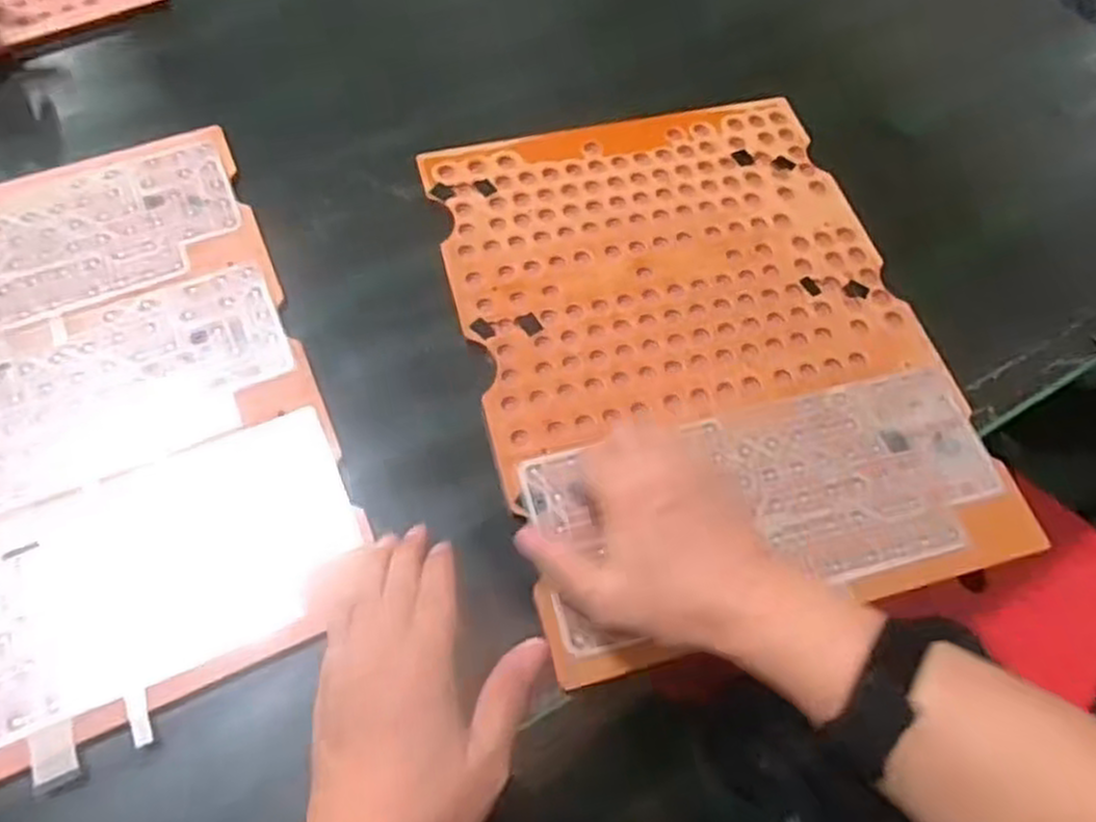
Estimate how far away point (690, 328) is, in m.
0.548
